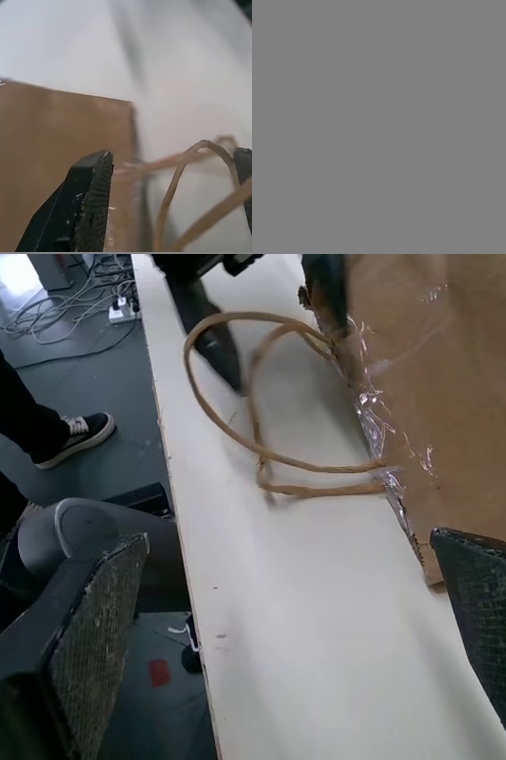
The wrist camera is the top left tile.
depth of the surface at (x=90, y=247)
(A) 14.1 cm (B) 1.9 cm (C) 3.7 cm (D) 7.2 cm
(D) 7.2 cm
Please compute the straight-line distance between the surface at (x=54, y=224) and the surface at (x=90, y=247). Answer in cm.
1.5 cm
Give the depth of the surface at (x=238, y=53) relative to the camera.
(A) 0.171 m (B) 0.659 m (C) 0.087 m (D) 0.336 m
(A) 0.171 m
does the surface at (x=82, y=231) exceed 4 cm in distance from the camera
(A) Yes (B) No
(A) Yes
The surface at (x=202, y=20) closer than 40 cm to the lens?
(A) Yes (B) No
(A) Yes
